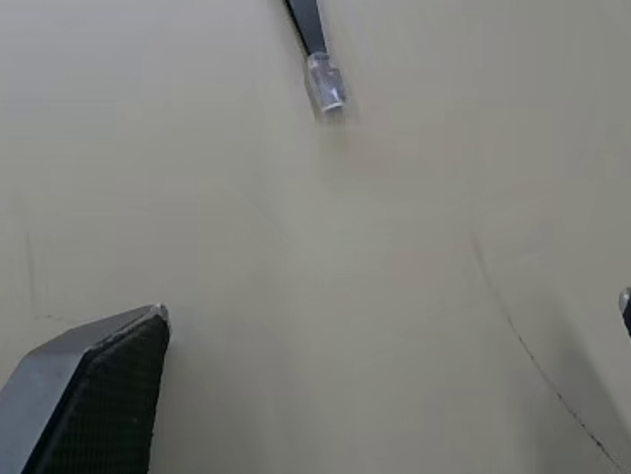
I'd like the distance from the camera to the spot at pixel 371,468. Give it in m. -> 0.100 m, roughly.
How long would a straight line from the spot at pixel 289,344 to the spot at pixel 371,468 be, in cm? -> Approximately 2.3 cm.
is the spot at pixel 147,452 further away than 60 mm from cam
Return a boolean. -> true
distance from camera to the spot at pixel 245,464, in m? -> About 0.098 m from the camera.
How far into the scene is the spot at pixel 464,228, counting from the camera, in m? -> About 0.125 m from the camera.
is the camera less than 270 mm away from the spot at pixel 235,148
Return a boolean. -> true
